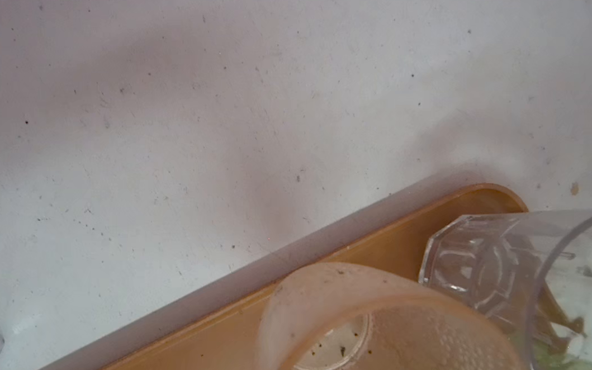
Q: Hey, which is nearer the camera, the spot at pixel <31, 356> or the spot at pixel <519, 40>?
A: The spot at pixel <31, 356>
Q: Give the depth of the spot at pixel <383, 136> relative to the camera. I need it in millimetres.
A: 233 mm
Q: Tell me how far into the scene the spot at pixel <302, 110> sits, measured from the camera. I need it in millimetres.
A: 221 mm
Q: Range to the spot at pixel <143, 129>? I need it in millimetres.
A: 200 mm
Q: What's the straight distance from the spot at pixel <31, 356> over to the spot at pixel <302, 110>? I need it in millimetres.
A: 200 mm
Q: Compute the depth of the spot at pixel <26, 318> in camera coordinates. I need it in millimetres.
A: 186 mm
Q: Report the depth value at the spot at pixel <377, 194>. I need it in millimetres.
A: 233 mm
